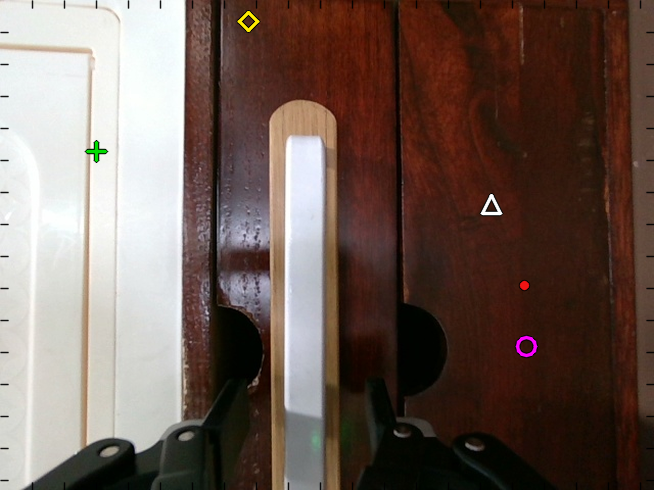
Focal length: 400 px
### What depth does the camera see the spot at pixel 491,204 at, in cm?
Roughly 17.5 cm

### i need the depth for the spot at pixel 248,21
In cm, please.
Roughly 17.0 cm

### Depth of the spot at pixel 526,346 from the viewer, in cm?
Roughly 17.6 cm

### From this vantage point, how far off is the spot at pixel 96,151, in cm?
Roughly 16.9 cm

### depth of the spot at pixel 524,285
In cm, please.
Roughly 17.6 cm

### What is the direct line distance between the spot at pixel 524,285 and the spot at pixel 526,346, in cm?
Roughly 2.7 cm

